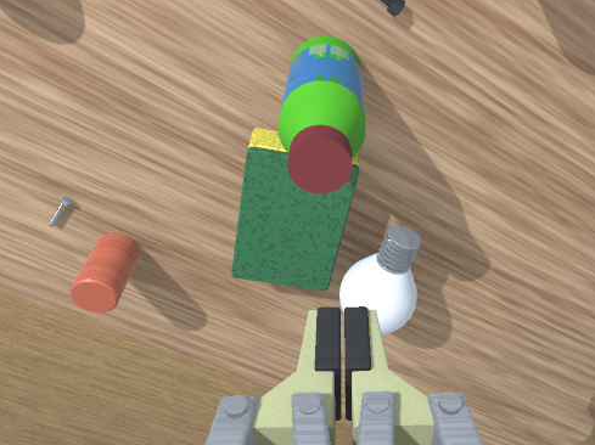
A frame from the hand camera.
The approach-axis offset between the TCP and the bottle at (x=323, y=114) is 5.4 in.
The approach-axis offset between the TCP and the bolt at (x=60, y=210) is 9.0 in.
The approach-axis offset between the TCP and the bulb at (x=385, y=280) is 7.4 in.
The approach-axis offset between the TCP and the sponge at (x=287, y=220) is 7.9 in.
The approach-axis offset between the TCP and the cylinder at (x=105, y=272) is 7.5 in.
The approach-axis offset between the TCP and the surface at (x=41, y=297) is 9.3 in.
